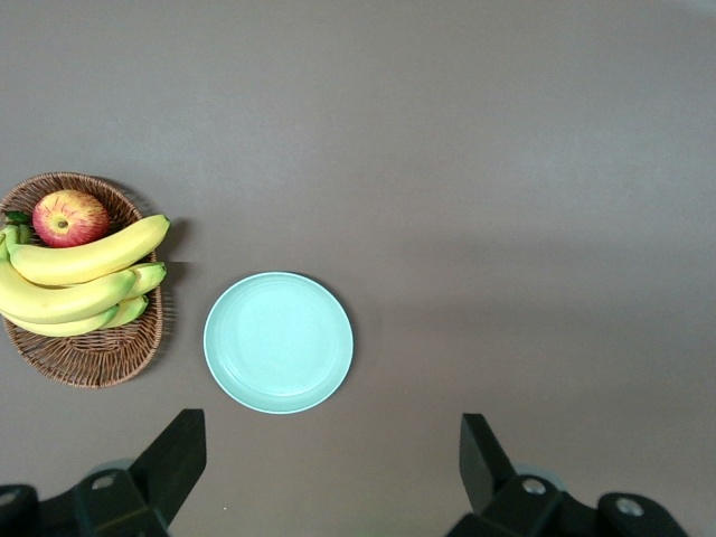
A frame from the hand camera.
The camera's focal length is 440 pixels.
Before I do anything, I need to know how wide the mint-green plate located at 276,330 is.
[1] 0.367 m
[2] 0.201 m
[2] 0.201 m
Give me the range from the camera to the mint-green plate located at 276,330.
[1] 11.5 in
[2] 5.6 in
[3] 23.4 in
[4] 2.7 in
[3] 23.4 in
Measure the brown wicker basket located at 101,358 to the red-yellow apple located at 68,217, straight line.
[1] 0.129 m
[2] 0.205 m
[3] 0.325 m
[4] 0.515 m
[2] 0.205 m
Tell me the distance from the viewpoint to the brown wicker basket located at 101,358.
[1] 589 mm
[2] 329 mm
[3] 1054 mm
[1] 589 mm
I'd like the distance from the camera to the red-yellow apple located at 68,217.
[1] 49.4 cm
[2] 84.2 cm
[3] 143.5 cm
[1] 49.4 cm
